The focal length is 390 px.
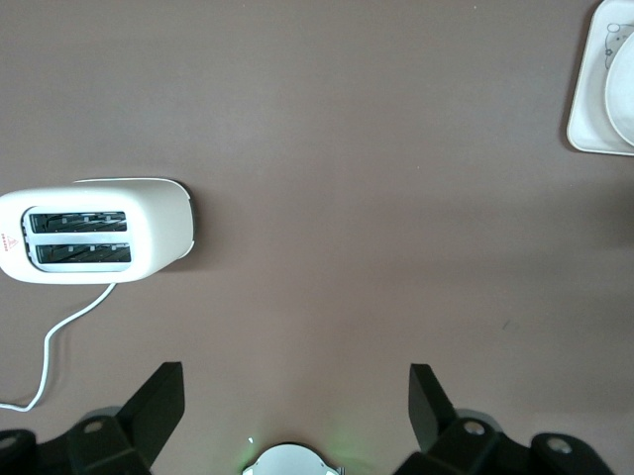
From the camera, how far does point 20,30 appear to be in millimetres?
590

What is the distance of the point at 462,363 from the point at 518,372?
10.5cm

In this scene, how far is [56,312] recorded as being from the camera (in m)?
0.692

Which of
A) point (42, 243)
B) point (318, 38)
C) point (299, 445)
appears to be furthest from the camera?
point (299, 445)

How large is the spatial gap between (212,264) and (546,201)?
0.567 meters

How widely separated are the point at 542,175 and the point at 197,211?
22.34 inches

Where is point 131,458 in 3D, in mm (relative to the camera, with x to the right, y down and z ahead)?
(-42, 48, 85)

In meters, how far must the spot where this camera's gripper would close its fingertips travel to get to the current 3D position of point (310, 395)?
0.592

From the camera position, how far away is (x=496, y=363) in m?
0.688

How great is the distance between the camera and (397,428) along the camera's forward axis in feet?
2.371

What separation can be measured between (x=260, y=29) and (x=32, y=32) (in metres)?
0.353

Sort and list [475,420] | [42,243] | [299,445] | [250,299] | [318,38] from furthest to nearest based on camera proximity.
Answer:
[299,445] → [250,299] → [318,38] → [42,243] → [475,420]

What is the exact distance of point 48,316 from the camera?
0.694 meters

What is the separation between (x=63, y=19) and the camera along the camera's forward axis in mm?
584

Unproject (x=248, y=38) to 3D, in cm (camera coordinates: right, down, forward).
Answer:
(-11.0, -31.1, 58.2)

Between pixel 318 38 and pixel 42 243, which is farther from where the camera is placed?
pixel 318 38

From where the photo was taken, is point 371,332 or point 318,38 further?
point 371,332

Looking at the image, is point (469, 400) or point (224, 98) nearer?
point (224, 98)

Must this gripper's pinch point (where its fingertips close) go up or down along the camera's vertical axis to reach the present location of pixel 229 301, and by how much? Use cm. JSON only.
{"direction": "down", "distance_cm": 4.3}

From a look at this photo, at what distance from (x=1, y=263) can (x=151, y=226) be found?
0.703 feet

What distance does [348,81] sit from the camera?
1.943 ft

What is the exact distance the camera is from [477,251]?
645 mm

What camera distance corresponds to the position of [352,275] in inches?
25.99

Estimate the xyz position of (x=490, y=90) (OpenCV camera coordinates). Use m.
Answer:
(0.264, -0.234, 0.589)

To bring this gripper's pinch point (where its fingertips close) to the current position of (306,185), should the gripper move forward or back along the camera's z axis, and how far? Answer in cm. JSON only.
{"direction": "forward", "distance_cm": 46.5}

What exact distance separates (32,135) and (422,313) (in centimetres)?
71.9

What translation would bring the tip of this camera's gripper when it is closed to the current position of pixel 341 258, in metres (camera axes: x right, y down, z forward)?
(0.046, -0.033, 0.490)
